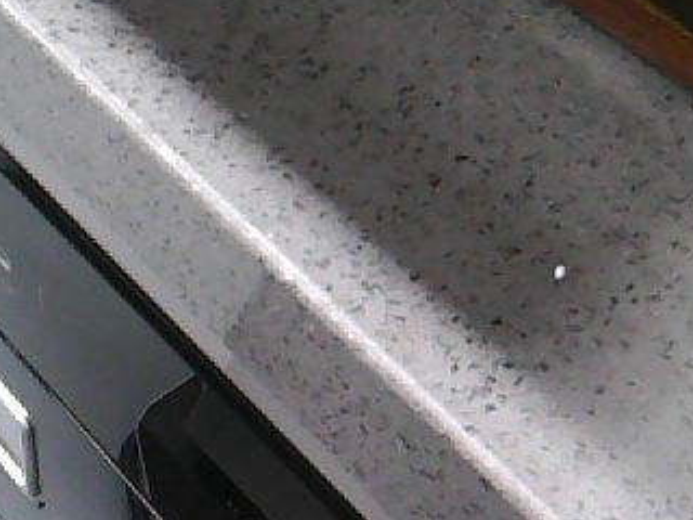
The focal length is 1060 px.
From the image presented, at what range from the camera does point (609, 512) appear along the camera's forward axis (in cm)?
18.9

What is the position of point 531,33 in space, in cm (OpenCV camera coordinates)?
(4.7, -5.8, 28.1)

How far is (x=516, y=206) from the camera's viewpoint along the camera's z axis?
23.8 centimetres

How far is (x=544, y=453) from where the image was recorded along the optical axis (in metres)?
0.196

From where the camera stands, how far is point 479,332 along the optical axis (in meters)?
0.213

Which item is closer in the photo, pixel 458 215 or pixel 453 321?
pixel 453 321

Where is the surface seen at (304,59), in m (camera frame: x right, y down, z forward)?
(-0.010, -0.048, 0.260)

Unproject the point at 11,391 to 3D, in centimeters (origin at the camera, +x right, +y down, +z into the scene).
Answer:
(-15.2, 5.9, 47.0)

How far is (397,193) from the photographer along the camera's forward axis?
0.235 meters

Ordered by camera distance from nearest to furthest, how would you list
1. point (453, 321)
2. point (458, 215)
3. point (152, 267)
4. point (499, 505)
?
point (499, 505) < point (453, 321) < point (458, 215) < point (152, 267)

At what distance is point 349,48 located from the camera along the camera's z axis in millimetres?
266

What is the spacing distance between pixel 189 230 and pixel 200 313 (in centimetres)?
2.3

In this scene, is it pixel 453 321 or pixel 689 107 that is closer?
pixel 453 321

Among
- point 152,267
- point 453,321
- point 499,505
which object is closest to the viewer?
point 499,505

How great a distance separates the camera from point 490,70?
0.269 meters

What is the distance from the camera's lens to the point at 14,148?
0.324 meters

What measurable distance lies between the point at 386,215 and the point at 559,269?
38mm

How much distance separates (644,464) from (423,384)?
43mm

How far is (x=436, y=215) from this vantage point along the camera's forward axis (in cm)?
23.3

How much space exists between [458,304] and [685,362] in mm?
46

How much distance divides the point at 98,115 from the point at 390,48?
0.245 feet

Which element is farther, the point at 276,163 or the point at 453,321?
the point at 276,163
